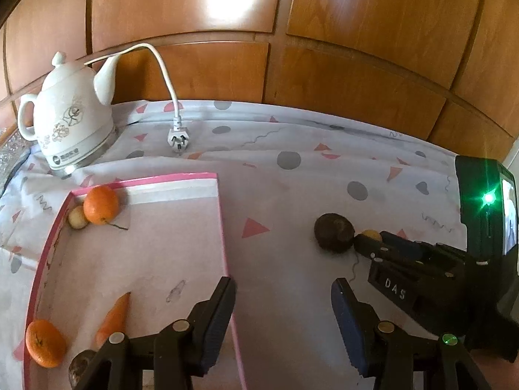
required jaw opening for the dark fruit = 4.0 cm
farther object (the carrot | the dark fruit) = The dark fruit
